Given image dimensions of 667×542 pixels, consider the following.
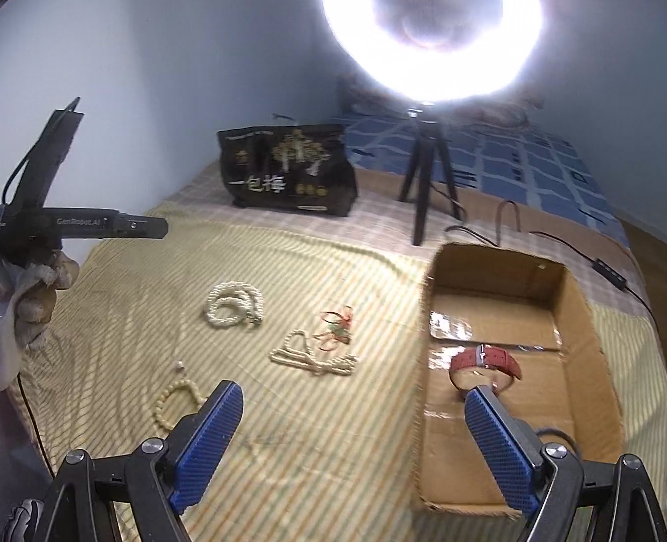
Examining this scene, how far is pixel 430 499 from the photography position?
177 millimetres

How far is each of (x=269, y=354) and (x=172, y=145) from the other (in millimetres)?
570

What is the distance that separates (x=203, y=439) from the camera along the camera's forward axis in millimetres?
76

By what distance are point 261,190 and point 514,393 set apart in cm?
47.9

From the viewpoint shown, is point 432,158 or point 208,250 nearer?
point 432,158

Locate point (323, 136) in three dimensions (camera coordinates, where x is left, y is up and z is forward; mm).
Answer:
(17, 203, 428)

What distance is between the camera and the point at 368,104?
1.095 m

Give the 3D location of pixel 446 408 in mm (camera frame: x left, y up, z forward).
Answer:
(-99, -120, 237)

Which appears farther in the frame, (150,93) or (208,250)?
(150,93)

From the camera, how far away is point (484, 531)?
14.9 cm

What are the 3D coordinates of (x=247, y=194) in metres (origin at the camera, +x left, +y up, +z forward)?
(0.157, 0.140, 0.531)

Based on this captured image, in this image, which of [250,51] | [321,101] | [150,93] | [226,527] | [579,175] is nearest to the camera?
[226,527]

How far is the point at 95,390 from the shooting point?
0.884 feet

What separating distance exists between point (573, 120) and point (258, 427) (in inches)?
69.29

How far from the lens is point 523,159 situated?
0.780 m

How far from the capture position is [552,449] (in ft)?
0.192

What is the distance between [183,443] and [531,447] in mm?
102

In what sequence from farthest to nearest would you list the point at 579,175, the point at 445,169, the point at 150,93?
the point at 579,175
the point at 150,93
the point at 445,169

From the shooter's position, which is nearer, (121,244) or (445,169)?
(445,169)

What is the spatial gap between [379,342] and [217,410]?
23.3 centimetres

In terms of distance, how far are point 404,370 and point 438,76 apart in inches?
14.09

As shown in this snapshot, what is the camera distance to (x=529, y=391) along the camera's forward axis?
0.235m

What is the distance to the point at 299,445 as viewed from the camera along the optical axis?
0.228m
